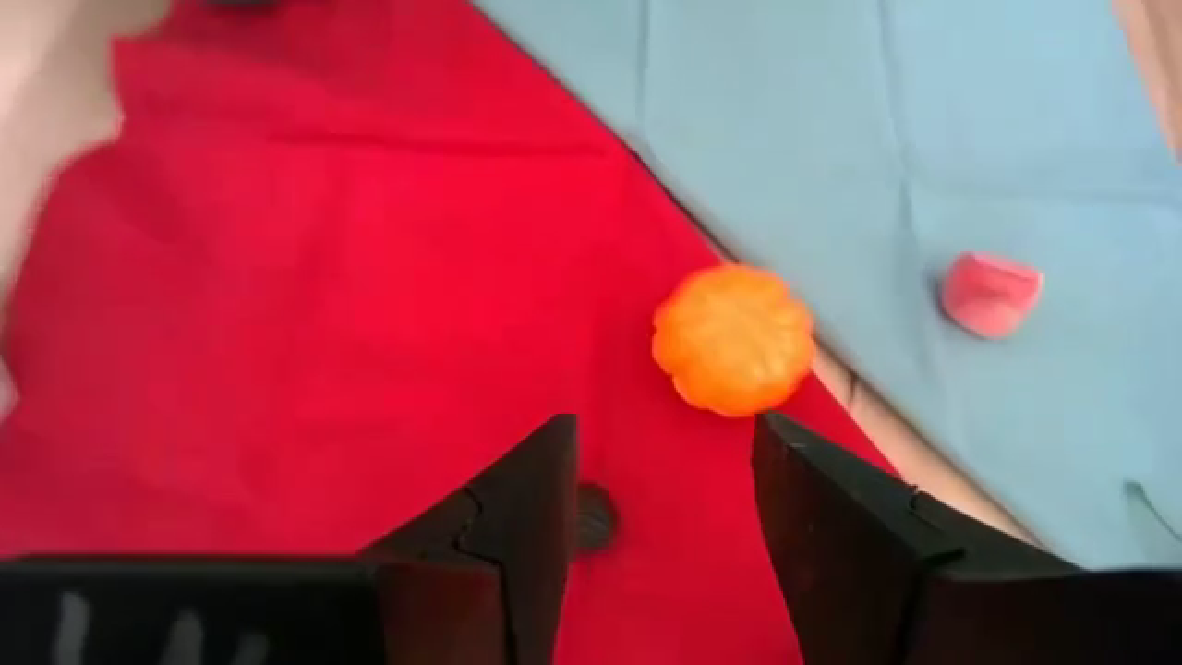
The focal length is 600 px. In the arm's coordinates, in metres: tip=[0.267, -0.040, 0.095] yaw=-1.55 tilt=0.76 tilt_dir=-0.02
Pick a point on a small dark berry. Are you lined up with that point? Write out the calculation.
Small dark berry: at (591, 518)
Where the gripper would land if lowered vertically: (621, 509)
Gap right in the picture ~ -0.009 m
Gap up in the picture ~ -0.004 m
Picture right, in the arm's axes = (cos(yaw), sin(yaw)) = (cos(-1.55), sin(-1.55)) = (0.021, -1.000)
Picture up, in the arm's axes = (-sin(yaw), cos(yaw)) = (1.000, 0.021)
Move = gap right * picture right + gap up * picture up = -0.009 * (0.021, -1.000) + (-0.004) * (1.000, 0.021) = (-0.004, 0.009) m
New position = tip + move = (0.267, -0.040) + (-0.004, 0.009) = (0.263, -0.031) m
Length of the move = sqrt((-0.004)**2 + 0.009**2) = 0.010 m
Lined up (within 0.02 m)? 0.010 < 0.02, so yes
